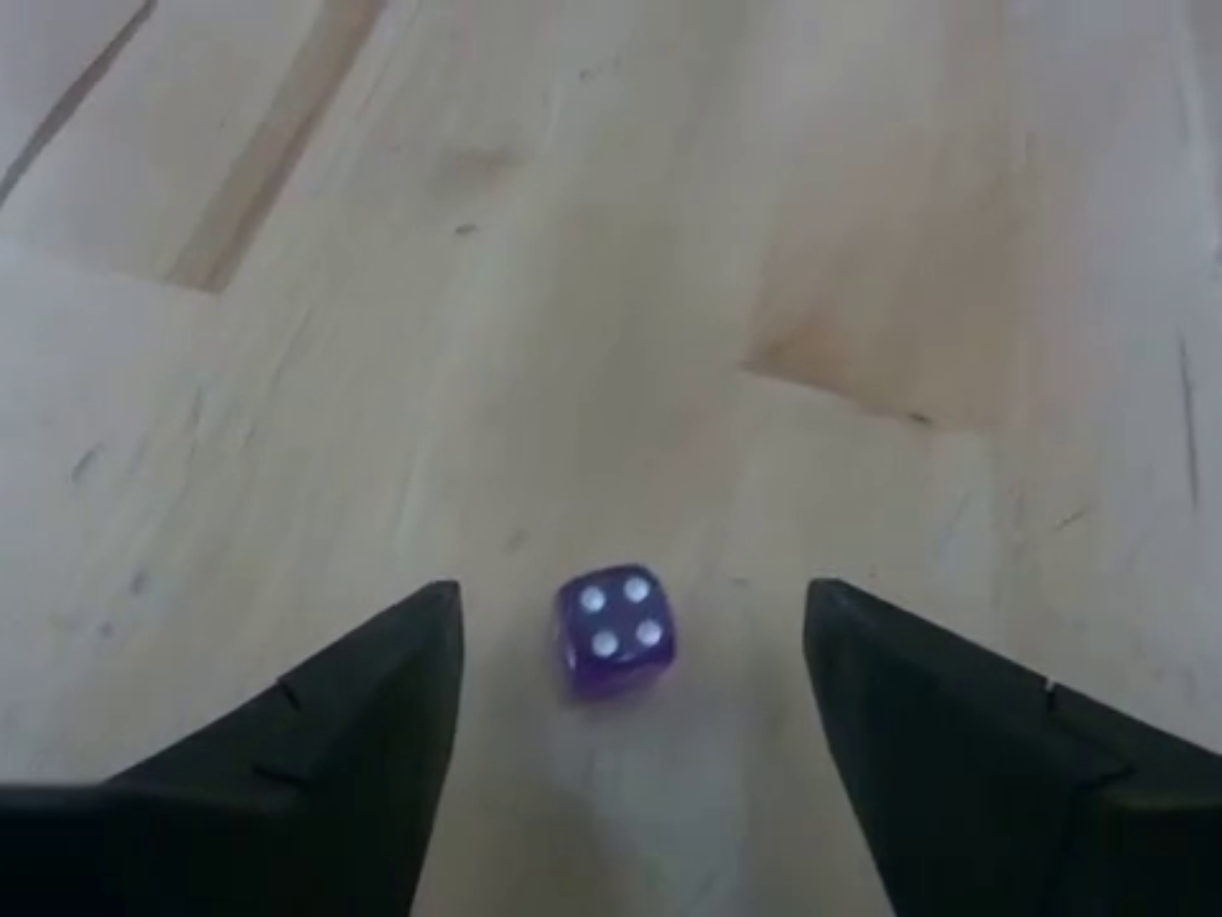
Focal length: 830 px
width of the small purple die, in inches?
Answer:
0.6 in
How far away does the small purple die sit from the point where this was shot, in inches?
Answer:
4.3 in
